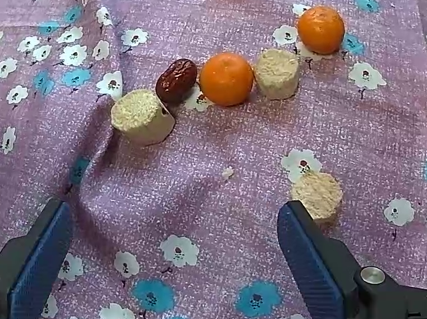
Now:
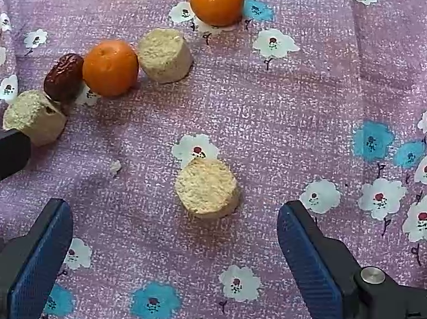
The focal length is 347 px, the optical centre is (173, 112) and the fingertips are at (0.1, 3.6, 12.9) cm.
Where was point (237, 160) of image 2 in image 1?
[336, 175]
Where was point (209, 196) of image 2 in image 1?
[320, 205]
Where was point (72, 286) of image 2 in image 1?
[175, 283]
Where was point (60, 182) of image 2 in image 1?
[172, 182]
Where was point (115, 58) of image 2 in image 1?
[238, 71]
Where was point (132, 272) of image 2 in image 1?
[240, 270]
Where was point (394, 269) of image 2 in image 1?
out of view
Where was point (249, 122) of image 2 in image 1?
[346, 143]
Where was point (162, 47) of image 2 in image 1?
[279, 67]
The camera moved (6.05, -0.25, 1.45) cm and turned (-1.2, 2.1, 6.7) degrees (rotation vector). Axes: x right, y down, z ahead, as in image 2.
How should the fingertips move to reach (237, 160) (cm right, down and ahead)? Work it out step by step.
Match in image 1: (336, 175)
Lens distortion: too large to triangulate
Estimated depth ~ 17.9 cm
Right of the camera = (x - centre x) * depth / focal length = (237 - 173) * 17.9 / 347 = 3.3 cm
Down from the camera = (y - centre y) * depth / focal length = (160 - 112) * 17.9 / 347 = 2.5 cm
From the fingertips = (right, down, depth) - fingertips = (3.3, 2.5, 17.9) - (0.1, 3.6, 12.9) = (3.2, -1.1, 5.0) cm
Between the fingers? no
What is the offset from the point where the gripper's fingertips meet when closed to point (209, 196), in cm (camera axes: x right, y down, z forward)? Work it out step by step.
Match in image 1: (320, 205)
Lens distortion: too large to triangulate
Estimated depth ~ 15.8 cm
Right of the camera = (x - centre x) * depth / focal length = (209 - 173) * 15.8 / 347 = 1.6 cm
Down from the camera = (y - centre y) * depth / focal length = (196 - 112) * 15.8 / 347 = 3.8 cm
From the fingertips = (right, down, depth) - fingertips = (1.6, 3.8, 15.8) - (0.1, 3.6, 12.9) = (1.5, 0.2, 2.9) cm
Between the fingers? no
